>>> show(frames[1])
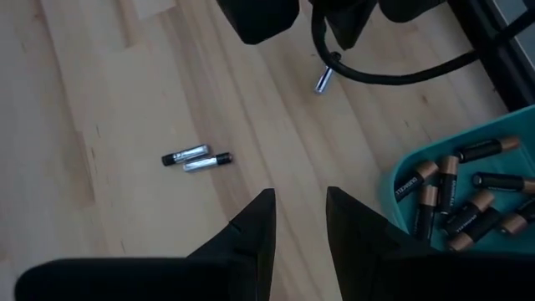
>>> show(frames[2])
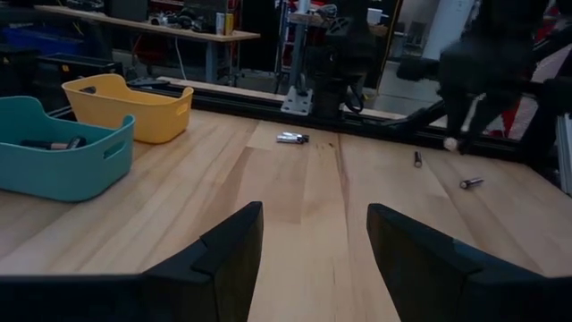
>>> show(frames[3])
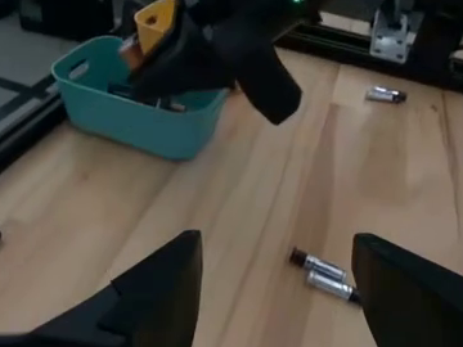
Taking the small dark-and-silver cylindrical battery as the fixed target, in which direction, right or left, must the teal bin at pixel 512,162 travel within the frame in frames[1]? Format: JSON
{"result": "left"}
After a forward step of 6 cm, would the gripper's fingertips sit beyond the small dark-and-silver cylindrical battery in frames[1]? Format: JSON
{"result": false}
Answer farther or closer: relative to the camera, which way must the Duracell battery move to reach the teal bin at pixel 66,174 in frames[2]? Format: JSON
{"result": "closer"}
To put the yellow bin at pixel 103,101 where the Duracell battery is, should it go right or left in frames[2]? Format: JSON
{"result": "right"}
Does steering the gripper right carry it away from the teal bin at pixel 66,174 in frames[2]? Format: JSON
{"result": true}
